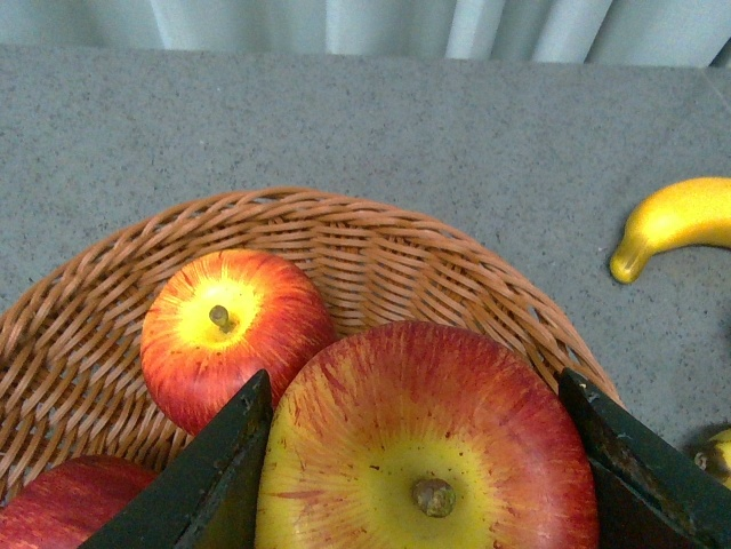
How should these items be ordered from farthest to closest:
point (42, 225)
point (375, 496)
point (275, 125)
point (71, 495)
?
1. point (275, 125)
2. point (42, 225)
3. point (71, 495)
4. point (375, 496)

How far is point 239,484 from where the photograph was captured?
2.85 inches

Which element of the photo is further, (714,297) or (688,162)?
(688,162)

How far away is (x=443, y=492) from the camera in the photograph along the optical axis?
73 mm

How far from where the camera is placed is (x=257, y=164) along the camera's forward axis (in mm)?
303

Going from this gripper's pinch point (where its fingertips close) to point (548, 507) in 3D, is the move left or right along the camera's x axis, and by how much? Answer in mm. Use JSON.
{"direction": "right", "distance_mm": 21}

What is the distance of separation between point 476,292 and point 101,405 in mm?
162

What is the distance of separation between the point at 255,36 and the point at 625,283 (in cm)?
34.5

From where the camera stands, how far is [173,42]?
0.36 m

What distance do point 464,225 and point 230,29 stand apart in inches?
10.18

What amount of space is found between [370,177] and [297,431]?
24.2cm

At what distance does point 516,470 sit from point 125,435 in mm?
179

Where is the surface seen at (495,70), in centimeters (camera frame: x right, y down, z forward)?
(10.9, -17.7, 38.2)

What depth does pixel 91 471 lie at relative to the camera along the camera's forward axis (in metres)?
0.13

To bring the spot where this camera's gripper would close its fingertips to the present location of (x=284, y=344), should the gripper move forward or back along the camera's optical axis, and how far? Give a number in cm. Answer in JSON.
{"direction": "forward", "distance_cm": 4.6}

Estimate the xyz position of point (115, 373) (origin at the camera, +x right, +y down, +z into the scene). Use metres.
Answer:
(-0.105, 0.039, 0.191)

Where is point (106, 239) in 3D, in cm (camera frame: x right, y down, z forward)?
(-10.3, -1.7, 18.1)

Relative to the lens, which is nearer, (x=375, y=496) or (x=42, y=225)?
(x=375, y=496)

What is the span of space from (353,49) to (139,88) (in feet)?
0.57

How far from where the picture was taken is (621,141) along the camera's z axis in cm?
33.9

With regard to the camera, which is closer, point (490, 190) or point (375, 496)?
point (375, 496)

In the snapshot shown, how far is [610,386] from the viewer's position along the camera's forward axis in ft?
0.53

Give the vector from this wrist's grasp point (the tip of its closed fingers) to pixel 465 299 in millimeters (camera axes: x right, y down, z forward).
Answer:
(34, -14, 92)

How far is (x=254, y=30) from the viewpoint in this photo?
38.3 centimetres

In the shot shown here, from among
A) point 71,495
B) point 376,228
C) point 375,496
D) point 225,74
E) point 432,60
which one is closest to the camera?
point 375,496

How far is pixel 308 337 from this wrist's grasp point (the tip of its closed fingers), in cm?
5.8

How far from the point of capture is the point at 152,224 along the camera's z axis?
0.609 ft
